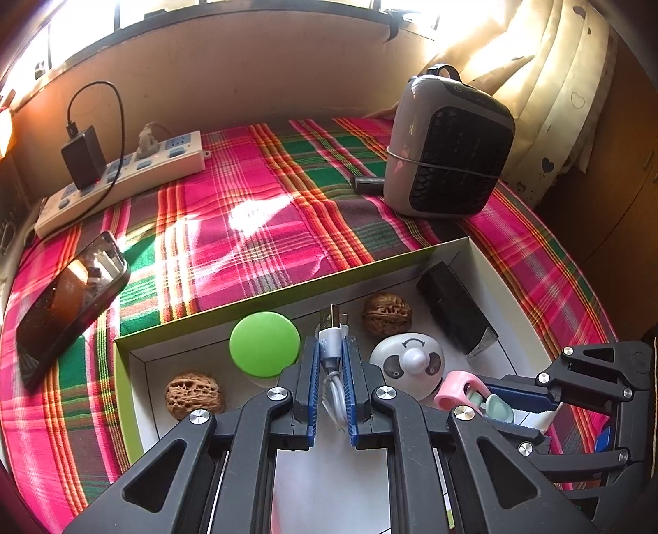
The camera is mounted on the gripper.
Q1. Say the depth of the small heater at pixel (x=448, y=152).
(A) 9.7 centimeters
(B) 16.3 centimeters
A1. B

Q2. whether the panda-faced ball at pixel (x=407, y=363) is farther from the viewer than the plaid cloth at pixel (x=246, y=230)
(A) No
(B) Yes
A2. A

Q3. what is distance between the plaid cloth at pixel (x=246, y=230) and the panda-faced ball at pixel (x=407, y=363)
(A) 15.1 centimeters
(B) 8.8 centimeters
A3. A

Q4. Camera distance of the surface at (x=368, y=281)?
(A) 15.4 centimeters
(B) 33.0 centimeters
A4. A

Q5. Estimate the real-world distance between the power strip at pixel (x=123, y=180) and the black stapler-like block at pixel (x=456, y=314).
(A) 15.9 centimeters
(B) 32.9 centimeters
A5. B

